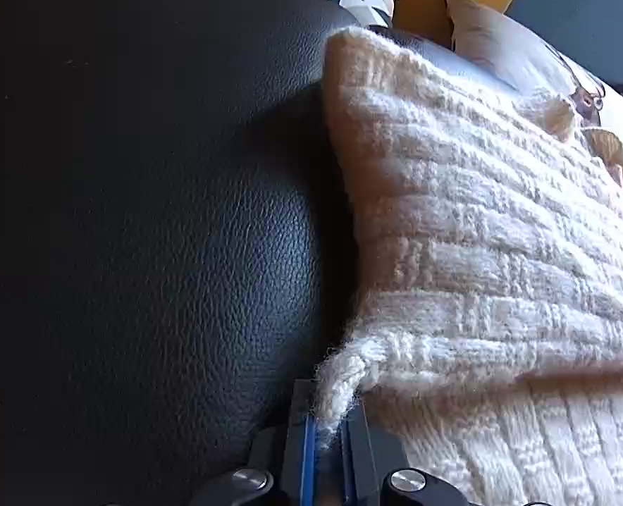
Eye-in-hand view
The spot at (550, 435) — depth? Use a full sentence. The camera depth at the spot at (550, 435) is 12.9 centimetres.
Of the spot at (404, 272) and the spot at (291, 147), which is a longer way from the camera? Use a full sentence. Measured from the camera, the farther of the spot at (404, 272) and the spot at (291, 147) is the spot at (291, 147).
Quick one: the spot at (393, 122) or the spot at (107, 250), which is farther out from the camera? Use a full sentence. Seen from the camera, of the spot at (107, 250) and the spot at (393, 122) the further one is the spot at (393, 122).
